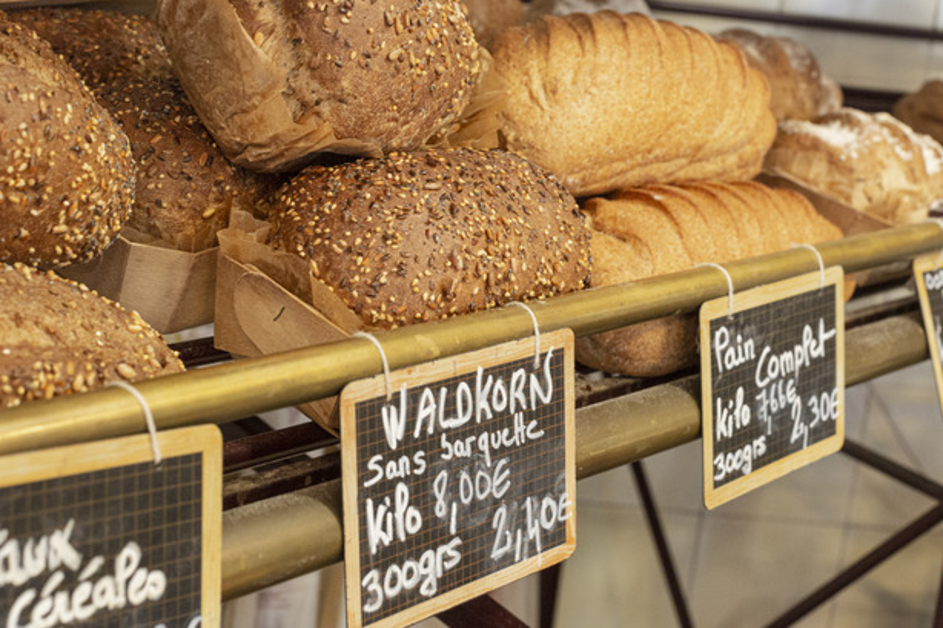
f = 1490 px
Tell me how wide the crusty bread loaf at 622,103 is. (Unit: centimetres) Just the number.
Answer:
12
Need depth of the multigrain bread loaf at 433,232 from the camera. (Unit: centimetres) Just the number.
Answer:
81
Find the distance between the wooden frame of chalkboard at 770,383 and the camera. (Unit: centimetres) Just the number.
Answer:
94
